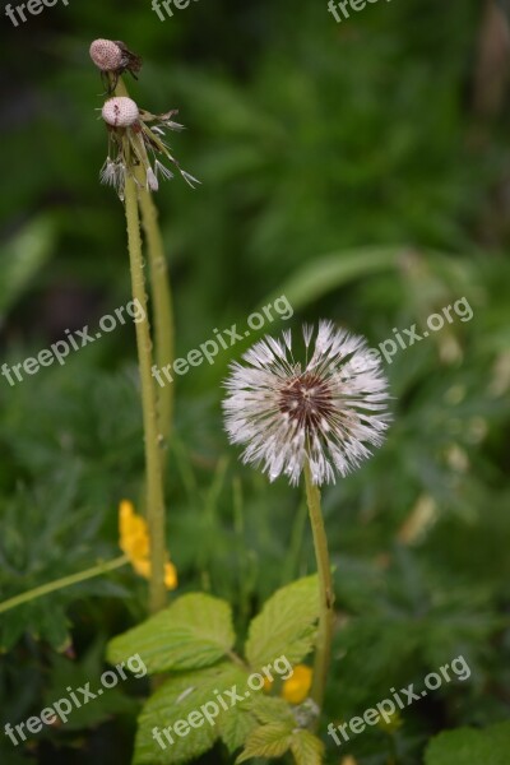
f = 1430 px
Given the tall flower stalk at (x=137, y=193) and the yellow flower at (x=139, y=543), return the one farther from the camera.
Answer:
The yellow flower
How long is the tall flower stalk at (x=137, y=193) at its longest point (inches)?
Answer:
6 in
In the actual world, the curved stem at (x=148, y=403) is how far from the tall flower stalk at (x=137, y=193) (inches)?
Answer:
2 in
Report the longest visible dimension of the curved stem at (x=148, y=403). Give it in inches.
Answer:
5 in
